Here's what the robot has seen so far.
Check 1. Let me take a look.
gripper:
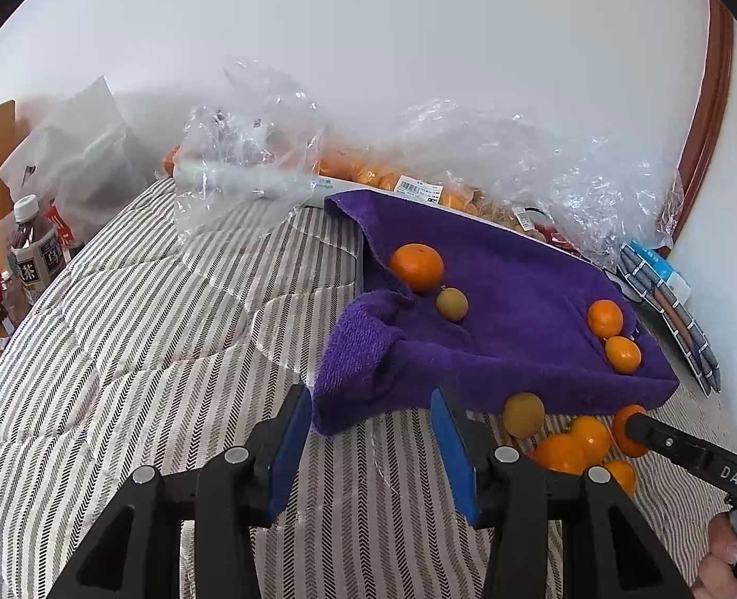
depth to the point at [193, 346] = 16.4 cm
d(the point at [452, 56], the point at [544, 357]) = 41.6 cm
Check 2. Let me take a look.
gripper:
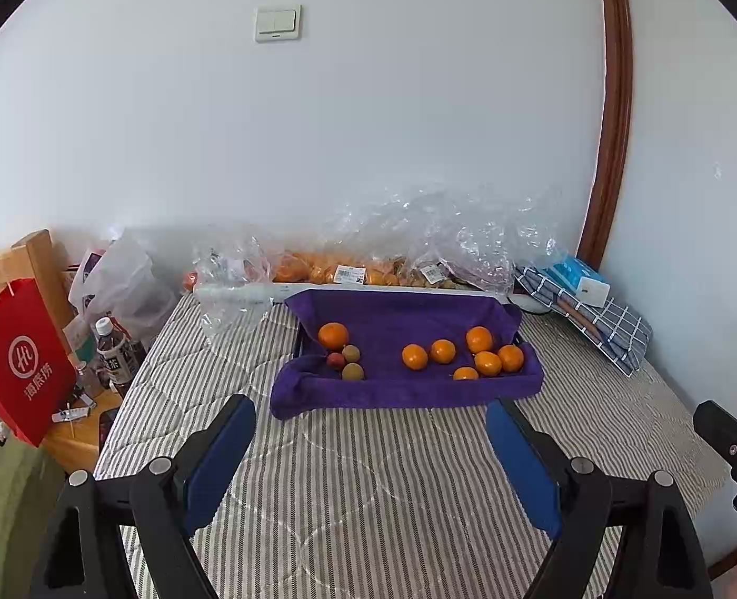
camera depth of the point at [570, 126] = 58.6 cm
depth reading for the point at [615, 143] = 57.1 cm
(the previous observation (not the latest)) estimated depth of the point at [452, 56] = 35.6 cm
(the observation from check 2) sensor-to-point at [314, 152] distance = 57.8 cm
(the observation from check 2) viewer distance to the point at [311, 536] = 22.7 cm
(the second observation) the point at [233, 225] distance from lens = 62.6 cm
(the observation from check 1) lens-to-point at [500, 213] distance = 39.2 cm
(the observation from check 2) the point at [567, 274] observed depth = 60.1 cm
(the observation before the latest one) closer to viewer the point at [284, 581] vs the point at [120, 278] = The point at [284, 581]
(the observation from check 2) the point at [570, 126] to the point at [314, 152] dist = 60.6 cm
